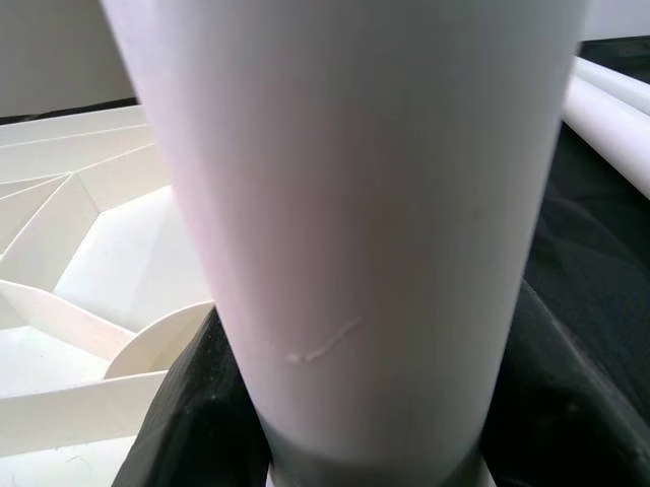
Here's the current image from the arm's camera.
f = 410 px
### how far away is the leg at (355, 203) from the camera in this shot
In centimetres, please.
4.6

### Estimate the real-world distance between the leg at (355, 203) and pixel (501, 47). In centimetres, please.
2.2

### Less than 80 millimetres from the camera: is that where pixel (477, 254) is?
Yes

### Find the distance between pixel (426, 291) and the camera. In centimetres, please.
5.3

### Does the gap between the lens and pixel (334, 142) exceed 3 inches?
No

